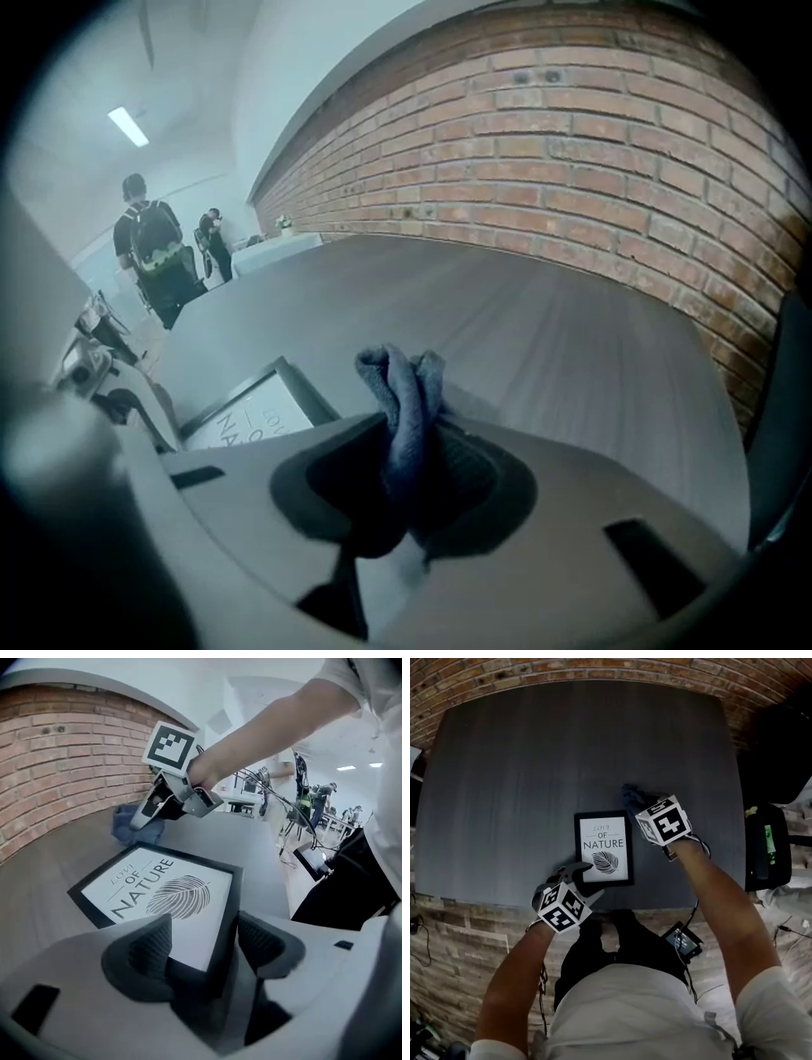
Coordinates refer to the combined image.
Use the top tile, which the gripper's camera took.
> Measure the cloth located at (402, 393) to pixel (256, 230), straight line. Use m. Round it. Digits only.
4.44
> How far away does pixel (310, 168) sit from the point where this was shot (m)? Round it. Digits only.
0.95
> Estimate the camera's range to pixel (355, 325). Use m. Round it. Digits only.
0.26
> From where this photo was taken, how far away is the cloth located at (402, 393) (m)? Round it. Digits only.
0.09
